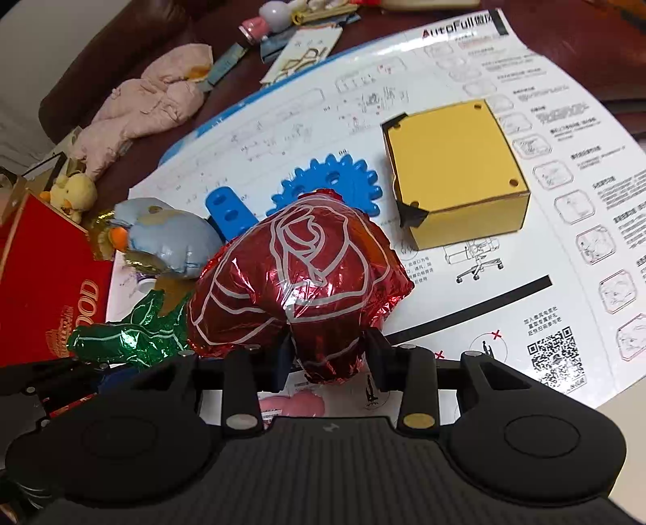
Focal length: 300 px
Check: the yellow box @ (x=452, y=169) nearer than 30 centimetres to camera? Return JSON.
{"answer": true}
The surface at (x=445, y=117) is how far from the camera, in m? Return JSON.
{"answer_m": 0.218}
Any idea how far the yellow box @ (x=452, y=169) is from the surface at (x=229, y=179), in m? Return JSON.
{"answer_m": 0.298}
